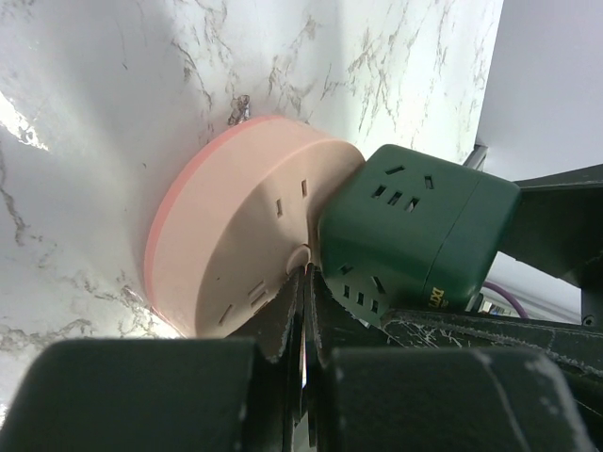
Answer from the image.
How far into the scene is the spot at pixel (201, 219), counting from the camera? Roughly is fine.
Looks like 11cm.
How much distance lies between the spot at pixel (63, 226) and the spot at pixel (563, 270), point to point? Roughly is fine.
About 19cm apart.
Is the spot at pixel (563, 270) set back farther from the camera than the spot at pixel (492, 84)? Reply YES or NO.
NO
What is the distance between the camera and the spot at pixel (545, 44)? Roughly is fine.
The camera is 42cm from the spot at pixel (545, 44).
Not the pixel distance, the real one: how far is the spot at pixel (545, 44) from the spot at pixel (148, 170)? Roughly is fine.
Around 48cm, point to point.
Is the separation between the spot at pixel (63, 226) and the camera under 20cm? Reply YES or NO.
YES
